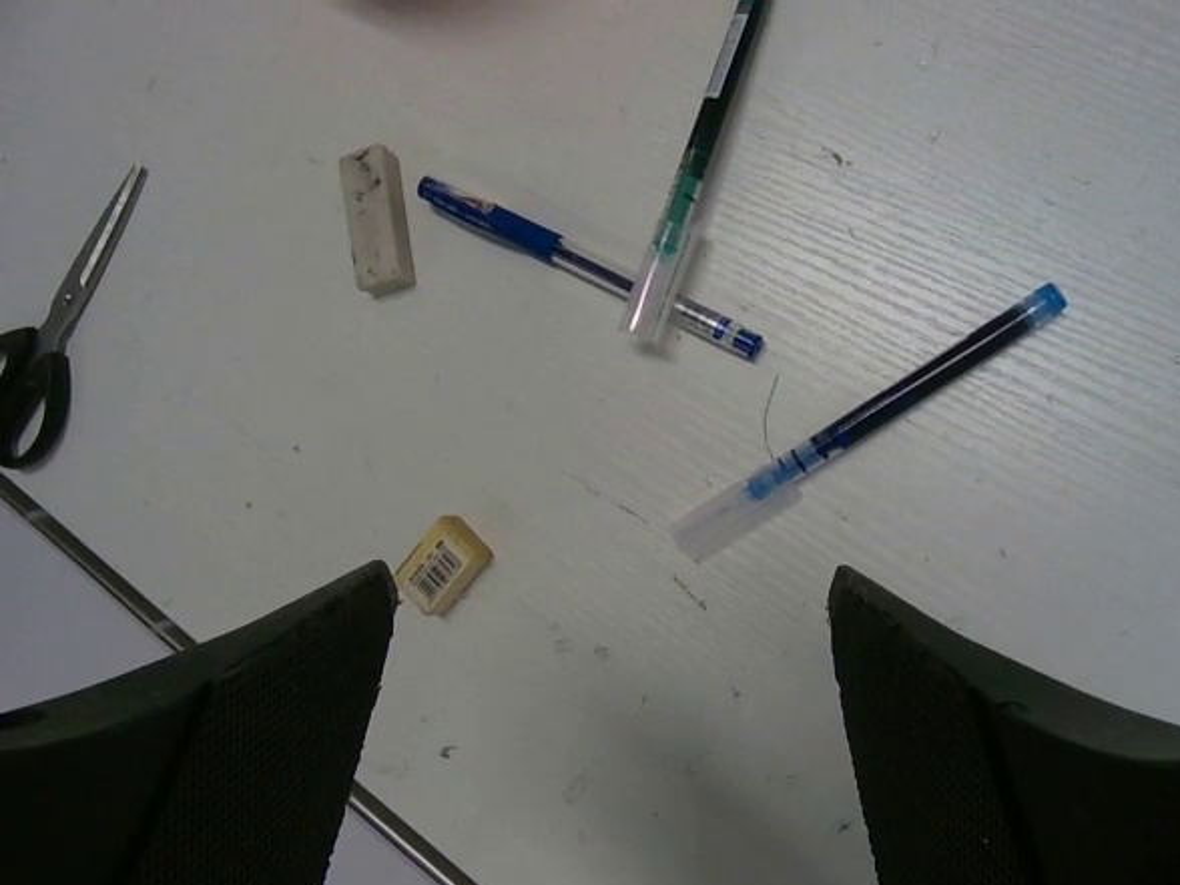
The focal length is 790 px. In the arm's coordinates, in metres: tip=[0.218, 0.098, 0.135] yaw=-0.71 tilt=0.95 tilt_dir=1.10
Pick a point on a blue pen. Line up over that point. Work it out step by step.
Blue pen: pixel (751, 500)
Spot straight below the gripper: (741, 552)
Offset right in the picture ≈ 0.004 m
Offset up in the picture ≈ 0.019 m
Picture right, in the arm's axes = (cos(yaw), sin(yaw)) = (cos(-0.71), sin(-0.71)) = (0.758, -0.652)
Picture up, in the arm's axes = (-sin(yaw), cos(yaw)) = (0.652, 0.758)
Move = offset right * picture right + offset up * picture up = 0.004 * (0.758, -0.652) + 0.019 * (0.652, 0.758) = (0.015, 0.012) m
New position = tip + move = (0.218, 0.098) + (0.015, 0.012) = (0.233, 0.110) m
Distance to move = sqrt(0.015^2 + 0.012^2) = 0.019 m
Lined up to begin with (within 0.02 m)? 0.019 < 0.02, so yes
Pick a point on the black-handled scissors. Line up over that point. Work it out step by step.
Black-handled scissors: pixel (33, 352)
Spot straight below the gripper: (741, 552)
Offset right in the picture ≈ -0.345 m
Offset up in the picture ≈ 0.088 m
Picture right, in the arm's axes = (cos(yaw), sin(yaw)) = (cos(-0.71), sin(-0.71)) = (0.758, -0.652)
Picture up, in the arm's axes = (-sin(yaw), cos(yaw)) = (0.652, 0.758)
Move = offset right * picture right + offset up * picture up = -0.345 * (0.758, -0.652) + 0.088 * (0.652, 0.758) = (-0.204, 0.292) m
New position = tip + move = (0.218, 0.098) + (-0.204, 0.292) = (0.014, 0.390) m
Distance to move = sqrt((-0.204)^2 + 0.292^2) = 0.356 m
Lined up to begin with (within 0.02 m)? 0.356 >= 0.02, so no
